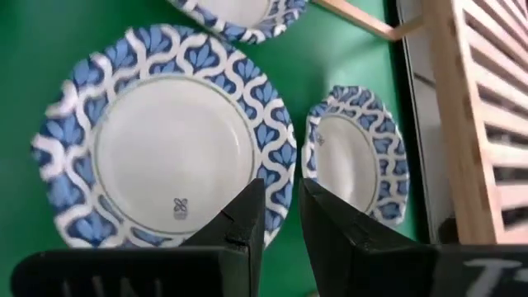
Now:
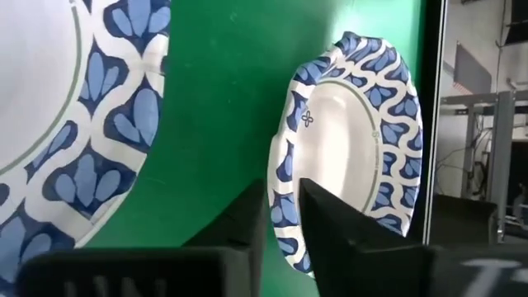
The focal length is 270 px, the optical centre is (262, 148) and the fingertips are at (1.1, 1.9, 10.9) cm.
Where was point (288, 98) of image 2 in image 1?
[307, 126]
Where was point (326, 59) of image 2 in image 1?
[325, 102]
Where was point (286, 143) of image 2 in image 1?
[310, 149]
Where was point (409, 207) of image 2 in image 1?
[404, 195]
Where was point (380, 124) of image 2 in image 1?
[372, 140]
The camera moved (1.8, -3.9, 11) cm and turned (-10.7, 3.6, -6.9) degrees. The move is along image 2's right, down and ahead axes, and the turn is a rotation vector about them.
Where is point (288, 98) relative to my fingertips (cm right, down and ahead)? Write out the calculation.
Match in image 1: (307, 126)
Lens distortion: small
Corrected for the turn = (307, 126) rotated by (10.7, -3.6, 6.9) degrees = (296, 79)
Shift in y = 79 - 98 = -19 px
Pixels from centre = 79 - 148 = -69 px
Depth = (focal length · move down - pixels from centre · move ahead) / shift = (270 · (-3.9) - (-69) · 11) / (-19) = (-1053 - (-759)) / (-19) = -294 / (-19) = 15.5 cm
Right of the camera = (x - centre x) · depth / focal length = (288 - 262) · 15.5 / 270 = 1.5 cm
Down from the camera = (y - centre y) · depth / focal length = (98 - 148) · 15.5 / 270 = -2.9 cm
From the fingertips = (right, down, depth) - fingertips = (1.5, -2.9, 15.5) - (1.1, 1.9, 10.9) = (0.4, -4.8, 4.6) cm
Is that point where the fingertips would close? no
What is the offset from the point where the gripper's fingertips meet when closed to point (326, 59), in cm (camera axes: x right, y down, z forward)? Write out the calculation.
Match in image 1: (325, 102)
Lens distortion: small
Corrected for the turn = (325, 102) rotated by (10.7, -3.6, 6.9) degrees = (318, 56)
Shift in x = 318 - 326 = -8 px, too small to triangulate
Depth ≈ 15.3 cm
Right of the camera = (x - centre x) · depth / focal length = (326 - 262) · 15.3 / 270 = 3.6 cm
Down from the camera = (y - centre y) · depth / focal length = (59 - 148) · 15.3 / 270 = -5.0 cm
From the fingertips = (right, down, depth) - fingertips = (3.6, -5.0, 15.3) - (1.1, 1.9, 10.9) = (2.5, -6.9, 4.4) cm
Is that point where the fingertips would close? no
